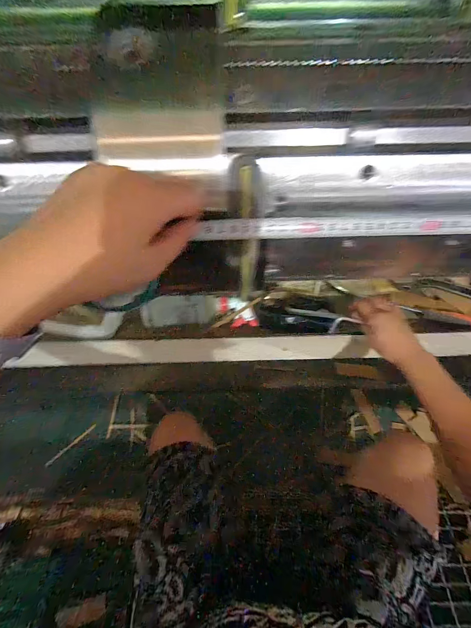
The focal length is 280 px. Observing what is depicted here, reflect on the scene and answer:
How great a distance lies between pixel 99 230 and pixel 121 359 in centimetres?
49.0

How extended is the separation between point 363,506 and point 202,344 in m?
0.43

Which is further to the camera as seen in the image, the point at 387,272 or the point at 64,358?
the point at 387,272

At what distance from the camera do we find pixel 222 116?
0.20 m

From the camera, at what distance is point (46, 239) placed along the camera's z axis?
0.486 feet

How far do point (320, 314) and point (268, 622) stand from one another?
1.439 ft

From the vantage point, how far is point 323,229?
0.23 m

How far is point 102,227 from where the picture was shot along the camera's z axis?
0.15m

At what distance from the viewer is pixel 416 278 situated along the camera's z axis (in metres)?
0.61

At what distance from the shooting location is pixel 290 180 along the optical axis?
0.22 m

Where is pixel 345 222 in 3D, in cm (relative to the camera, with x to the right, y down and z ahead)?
(9.0, -7.5, 22.9)

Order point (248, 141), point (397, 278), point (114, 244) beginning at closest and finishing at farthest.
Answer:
point (114, 244) < point (248, 141) < point (397, 278)

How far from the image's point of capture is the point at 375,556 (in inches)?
18.48

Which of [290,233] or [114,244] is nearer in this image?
[114,244]

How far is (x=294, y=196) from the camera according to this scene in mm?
230

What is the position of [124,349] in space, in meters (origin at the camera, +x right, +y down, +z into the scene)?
(-0.231, 0.074, 0.583)

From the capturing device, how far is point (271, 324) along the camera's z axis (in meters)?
0.59

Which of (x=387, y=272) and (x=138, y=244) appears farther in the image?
(x=387, y=272)

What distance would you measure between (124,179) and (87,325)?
426 mm

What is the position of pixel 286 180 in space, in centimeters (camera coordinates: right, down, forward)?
(4.0, -10.6, 22.3)

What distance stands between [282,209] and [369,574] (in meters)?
0.59

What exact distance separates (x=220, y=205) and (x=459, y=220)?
7.81 inches

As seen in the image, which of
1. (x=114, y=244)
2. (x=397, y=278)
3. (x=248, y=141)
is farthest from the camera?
(x=397, y=278)
